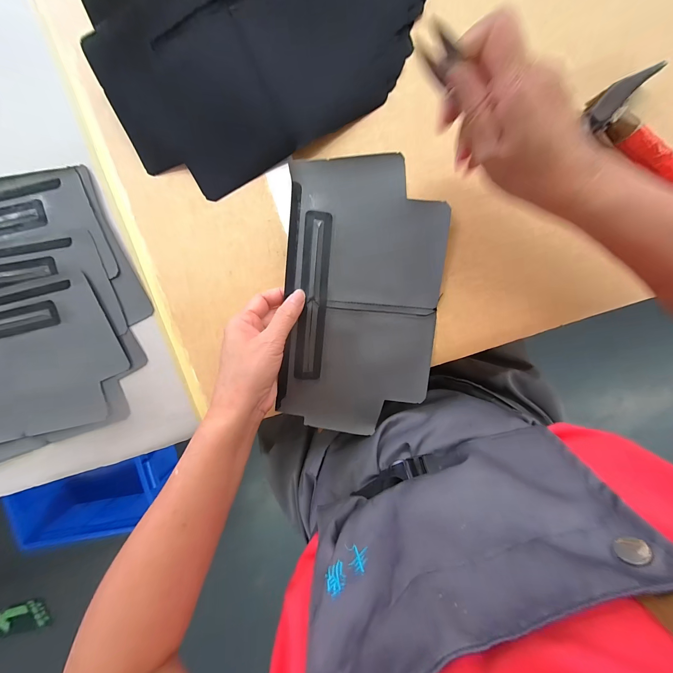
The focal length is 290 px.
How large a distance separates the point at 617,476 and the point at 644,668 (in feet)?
0.355

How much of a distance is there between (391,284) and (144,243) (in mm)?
275

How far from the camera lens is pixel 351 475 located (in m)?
0.329

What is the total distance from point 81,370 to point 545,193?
0.490 meters

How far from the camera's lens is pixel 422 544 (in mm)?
181

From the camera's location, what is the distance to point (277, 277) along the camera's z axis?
31.8 centimetres

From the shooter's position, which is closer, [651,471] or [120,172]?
[651,471]

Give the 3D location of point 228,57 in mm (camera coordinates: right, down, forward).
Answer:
(-101, -263, 271)

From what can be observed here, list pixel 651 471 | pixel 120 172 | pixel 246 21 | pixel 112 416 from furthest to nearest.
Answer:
pixel 112 416 → pixel 120 172 → pixel 246 21 → pixel 651 471

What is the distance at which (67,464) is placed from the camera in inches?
13.81

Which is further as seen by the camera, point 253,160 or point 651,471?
point 253,160

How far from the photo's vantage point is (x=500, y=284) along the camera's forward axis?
1.008 ft

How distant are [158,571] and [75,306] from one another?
0.937ft

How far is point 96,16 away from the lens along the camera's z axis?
25.9 cm

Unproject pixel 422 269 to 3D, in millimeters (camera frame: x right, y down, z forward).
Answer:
(92, -72, 308)

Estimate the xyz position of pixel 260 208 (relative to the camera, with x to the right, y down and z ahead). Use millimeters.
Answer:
(-82, -137, 309)

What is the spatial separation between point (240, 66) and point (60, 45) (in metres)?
0.194

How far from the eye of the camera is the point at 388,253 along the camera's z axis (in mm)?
310

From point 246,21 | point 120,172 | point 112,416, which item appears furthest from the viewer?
point 112,416

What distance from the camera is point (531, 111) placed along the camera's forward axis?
0.604 ft

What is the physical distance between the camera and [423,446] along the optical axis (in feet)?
1.007

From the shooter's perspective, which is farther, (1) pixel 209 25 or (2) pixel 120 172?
(2) pixel 120 172

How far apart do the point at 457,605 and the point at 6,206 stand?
53.6 centimetres
